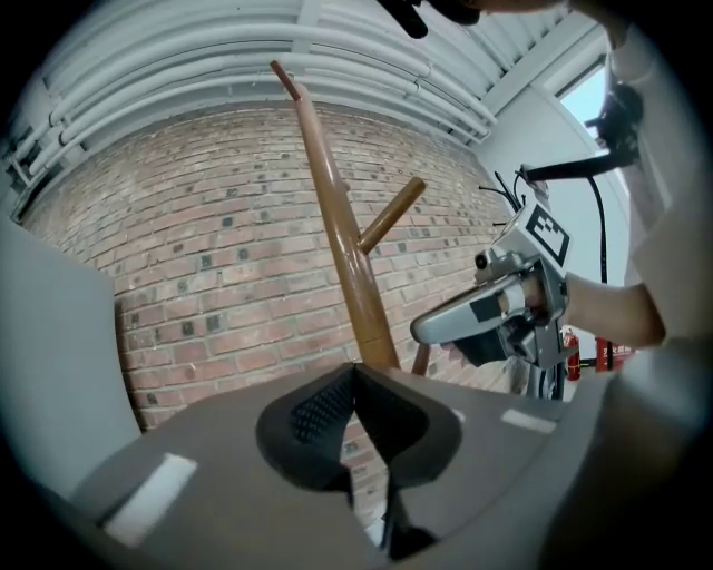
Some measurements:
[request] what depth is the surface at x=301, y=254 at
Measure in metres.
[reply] 0.485 m
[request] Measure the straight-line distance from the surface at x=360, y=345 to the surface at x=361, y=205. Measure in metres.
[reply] 0.586 m
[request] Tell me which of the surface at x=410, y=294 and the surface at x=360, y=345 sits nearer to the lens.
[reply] the surface at x=360, y=345
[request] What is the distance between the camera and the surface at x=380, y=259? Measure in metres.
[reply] 0.572 m
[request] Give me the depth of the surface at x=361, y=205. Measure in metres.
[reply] 0.605 m
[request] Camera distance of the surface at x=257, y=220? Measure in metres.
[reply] 0.461 m
